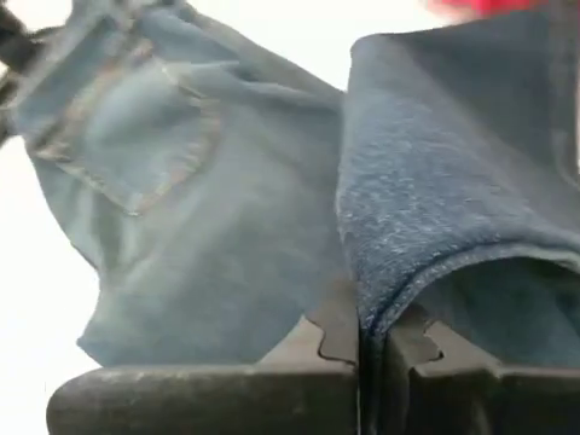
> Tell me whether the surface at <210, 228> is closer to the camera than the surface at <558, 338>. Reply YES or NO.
NO
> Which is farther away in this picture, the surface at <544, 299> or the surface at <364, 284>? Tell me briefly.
It would be the surface at <544, 299>.
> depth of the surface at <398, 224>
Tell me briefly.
Roughly 10.4 centimetres.
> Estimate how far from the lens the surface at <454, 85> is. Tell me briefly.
Close to 22.3 centimetres.
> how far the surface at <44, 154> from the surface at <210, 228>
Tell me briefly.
About 21.4 centimetres.
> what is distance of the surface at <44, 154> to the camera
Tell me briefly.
I'd say 38.6 centimetres.
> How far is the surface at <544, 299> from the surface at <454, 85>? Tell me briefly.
Around 13.2 centimetres, point to point.
